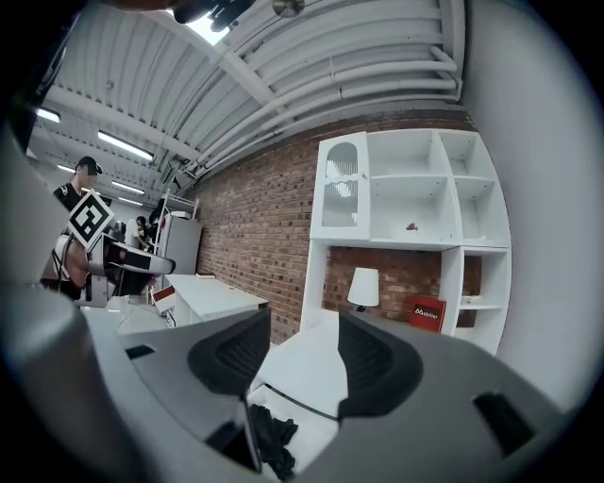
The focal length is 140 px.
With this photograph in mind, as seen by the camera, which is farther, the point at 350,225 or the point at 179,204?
the point at 179,204

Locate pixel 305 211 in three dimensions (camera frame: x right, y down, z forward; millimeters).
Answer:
(-1, -245, 1182)

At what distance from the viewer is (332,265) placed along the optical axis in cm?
98.8

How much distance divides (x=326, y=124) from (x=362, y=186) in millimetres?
1162

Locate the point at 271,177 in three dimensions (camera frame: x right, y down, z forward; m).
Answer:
(-0.375, -0.695, 1.472)

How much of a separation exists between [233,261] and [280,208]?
838mm

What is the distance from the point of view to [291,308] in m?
1.09

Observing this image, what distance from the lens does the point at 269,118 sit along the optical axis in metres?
1.33

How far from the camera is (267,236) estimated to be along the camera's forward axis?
1.34 m

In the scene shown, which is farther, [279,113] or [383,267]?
[279,113]

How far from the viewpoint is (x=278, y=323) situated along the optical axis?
1.12m

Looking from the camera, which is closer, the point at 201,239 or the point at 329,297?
the point at 329,297

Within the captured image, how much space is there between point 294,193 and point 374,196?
2.328 ft

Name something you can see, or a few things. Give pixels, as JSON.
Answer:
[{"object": "umbrella", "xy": [268, 435]}]

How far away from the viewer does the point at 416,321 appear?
1.875ft

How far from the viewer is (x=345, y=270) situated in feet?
3.08

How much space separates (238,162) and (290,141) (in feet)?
3.27

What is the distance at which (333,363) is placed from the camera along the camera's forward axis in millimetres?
442
